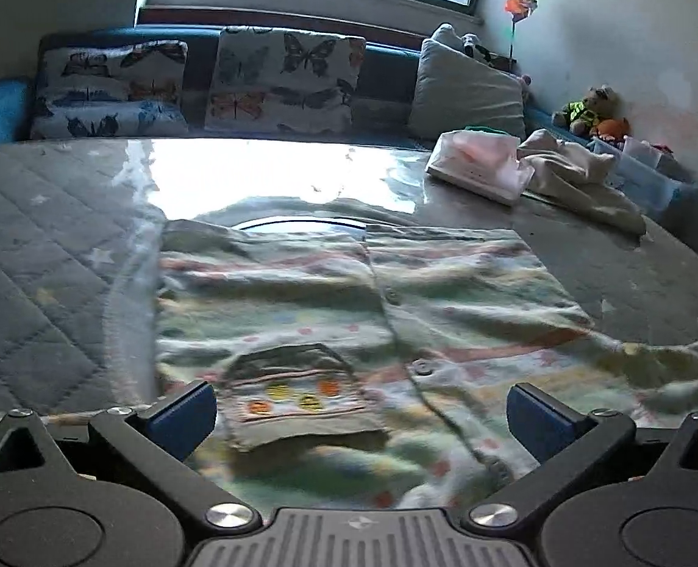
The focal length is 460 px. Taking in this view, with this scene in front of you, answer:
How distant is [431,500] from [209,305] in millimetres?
188

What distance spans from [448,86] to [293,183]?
5.467 ft

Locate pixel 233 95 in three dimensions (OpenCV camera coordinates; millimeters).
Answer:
(-452, -728, 1621)

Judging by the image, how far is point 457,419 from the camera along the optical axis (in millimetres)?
228

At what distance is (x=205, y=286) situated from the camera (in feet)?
0.991

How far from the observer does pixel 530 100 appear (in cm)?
222.4

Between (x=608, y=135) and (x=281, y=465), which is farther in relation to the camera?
(x=608, y=135)

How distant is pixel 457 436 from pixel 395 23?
8.928 feet

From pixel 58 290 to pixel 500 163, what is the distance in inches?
19.28

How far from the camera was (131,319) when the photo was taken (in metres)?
0.265

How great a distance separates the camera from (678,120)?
1.417 m

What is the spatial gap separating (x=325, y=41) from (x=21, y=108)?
1.221 m

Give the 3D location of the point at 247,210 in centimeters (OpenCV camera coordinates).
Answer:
(-9.4, -6.7, 41.2)

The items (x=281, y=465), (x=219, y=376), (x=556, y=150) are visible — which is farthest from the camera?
(x=556, y=150)

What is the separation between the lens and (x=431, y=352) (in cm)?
28.5

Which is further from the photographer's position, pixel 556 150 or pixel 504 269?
pixel 556 150

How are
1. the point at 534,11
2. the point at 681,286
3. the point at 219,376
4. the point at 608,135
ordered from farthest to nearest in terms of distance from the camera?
the point at 534,11
the point at 608,135
the point at 681,286
the point at 219,376

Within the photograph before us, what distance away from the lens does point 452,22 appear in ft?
8.163

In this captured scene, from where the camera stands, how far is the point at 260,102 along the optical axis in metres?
1.651

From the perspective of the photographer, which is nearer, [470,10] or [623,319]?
[623,319]

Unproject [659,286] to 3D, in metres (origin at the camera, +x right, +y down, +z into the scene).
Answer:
(0.362, 0.005, 0.441)

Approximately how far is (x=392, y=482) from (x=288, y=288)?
0.166 meters

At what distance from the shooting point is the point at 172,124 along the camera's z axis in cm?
149.0
